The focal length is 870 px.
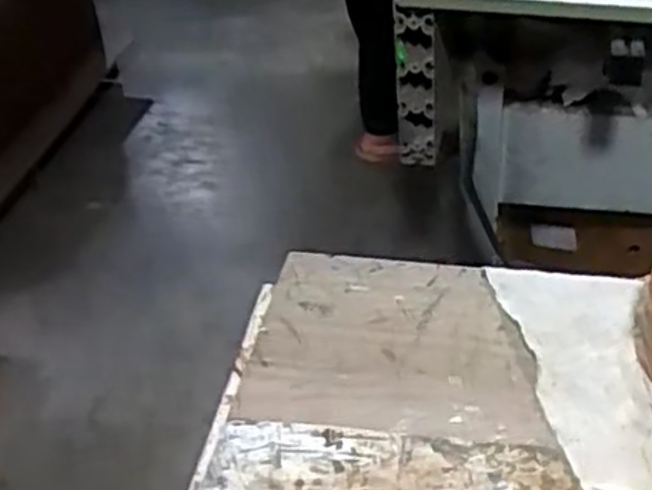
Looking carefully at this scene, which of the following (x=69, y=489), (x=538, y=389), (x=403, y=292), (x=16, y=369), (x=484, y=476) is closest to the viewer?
(x=484, y=476)

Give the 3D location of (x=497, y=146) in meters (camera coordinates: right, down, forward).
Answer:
(0.326, -0.186, 1.628)

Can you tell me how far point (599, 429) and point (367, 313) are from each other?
18.7 centimetres

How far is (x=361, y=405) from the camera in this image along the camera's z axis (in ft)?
1.83

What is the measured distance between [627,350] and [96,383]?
1519 millimetres

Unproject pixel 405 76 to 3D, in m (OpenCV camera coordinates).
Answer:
(0.112, -0.231, 1.206)

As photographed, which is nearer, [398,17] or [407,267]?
[407,267]

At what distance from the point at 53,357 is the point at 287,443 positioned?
1.57 m

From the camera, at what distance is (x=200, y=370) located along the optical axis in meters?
2.07

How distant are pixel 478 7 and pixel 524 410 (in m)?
0.69

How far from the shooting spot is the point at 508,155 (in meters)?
1.64

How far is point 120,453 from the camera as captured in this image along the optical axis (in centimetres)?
180.0

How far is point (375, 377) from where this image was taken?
1.892 feet

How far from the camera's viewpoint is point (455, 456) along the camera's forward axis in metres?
0.52

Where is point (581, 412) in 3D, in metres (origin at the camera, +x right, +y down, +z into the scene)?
(0.162, 0.106, 0.531)

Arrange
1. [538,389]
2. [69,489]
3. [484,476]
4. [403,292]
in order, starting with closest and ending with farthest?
[484,476]
[538,389]
[403,292]
[69,489]

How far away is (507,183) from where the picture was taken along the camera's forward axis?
66.52 inches

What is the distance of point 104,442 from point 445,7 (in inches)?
45.97

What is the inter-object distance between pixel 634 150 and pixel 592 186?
0.423ft

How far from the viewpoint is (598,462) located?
1.628 feet

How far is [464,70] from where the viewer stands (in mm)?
1309

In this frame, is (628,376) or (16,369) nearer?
(628,376)

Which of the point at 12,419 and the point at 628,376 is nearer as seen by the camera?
the point at 628,376
